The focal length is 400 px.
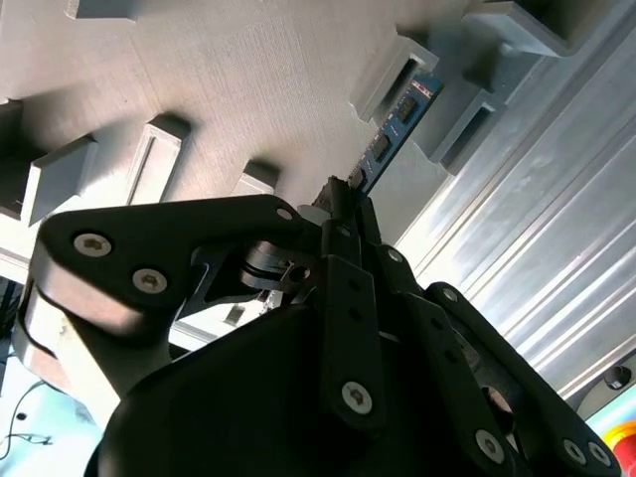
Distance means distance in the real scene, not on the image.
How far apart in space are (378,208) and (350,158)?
1.22 inches

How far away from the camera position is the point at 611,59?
0.174 m

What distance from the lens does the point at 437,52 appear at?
0.169 meters

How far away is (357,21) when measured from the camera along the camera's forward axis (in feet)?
0.535

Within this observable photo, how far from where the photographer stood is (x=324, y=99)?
179 mm

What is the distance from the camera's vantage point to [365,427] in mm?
62

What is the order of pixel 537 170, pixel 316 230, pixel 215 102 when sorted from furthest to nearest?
pixel 537 170 → pixel 215 102 → pixel 316 230

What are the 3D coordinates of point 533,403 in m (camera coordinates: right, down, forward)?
(0.051, 0.040, 0.093)

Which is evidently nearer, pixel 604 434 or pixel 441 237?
pixel 441 237

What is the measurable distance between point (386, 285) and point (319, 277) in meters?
0.025

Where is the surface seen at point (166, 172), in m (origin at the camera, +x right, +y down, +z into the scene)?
(-0.072, -0.030, 0.188)

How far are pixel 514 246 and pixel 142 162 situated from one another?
7.95 inches

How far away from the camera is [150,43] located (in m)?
0.167

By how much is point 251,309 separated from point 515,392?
0.179m

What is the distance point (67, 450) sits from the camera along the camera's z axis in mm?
1551

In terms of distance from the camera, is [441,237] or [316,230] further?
[441,237]

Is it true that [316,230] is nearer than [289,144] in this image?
Yes

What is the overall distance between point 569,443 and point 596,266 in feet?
0.604

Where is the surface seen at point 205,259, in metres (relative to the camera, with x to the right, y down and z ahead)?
(-0.028, 0.006, 0.097)

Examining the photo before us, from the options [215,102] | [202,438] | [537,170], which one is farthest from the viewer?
[537,170]

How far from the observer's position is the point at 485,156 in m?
0.196

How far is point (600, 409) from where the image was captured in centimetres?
24.4
